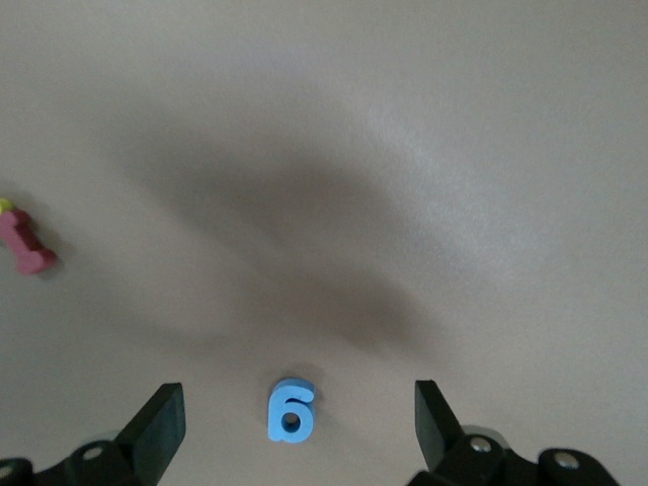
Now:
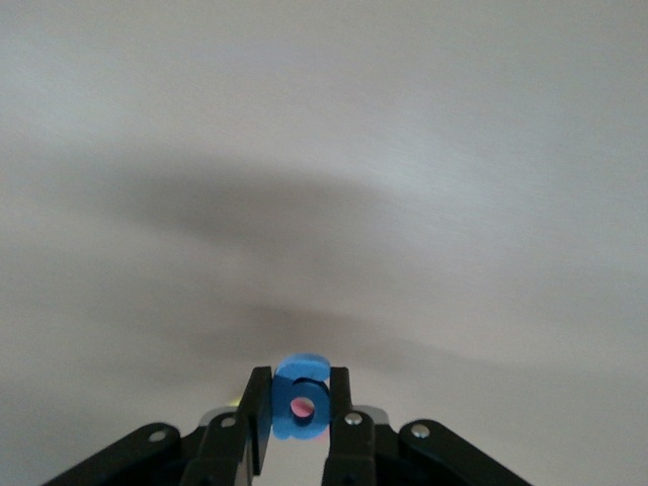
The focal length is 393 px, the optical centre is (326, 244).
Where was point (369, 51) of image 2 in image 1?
out of view
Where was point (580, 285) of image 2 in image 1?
[383, 250]
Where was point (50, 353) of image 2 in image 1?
out of view
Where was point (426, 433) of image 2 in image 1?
on the gripper
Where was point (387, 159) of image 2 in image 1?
[230, 21]
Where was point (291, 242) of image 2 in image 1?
[98, 70]
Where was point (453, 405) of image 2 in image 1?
[206, 322]
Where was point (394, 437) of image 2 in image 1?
on the gripper
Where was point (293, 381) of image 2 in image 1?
moved
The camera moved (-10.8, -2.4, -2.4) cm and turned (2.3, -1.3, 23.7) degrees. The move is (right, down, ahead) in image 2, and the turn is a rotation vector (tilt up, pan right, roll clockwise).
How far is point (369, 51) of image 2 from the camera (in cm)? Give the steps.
Same point in image 1: out of view, so can't triangulate
Depth ≈ 19.8 cm
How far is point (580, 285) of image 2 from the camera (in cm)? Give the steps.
Same point in image 1: (383, 250)
Lens distortion: small
Without the rotation = (383, 250) rotated by (-2.3, 1.3, -23.7) degrees = (393, 240)
Disparity in x = 393 − 580 = -187 px
Pixels from centre = 393 − 326 = 67 px
Depth = (focal length × move right − pixels from centre × move ahead) / disparity = (393 × (-10.8) − 67 × (-2.4)) / (-187) = (-4244.4 − (-160.8)) / (-187) = -4083.6 / (-187) = 21.8 cm
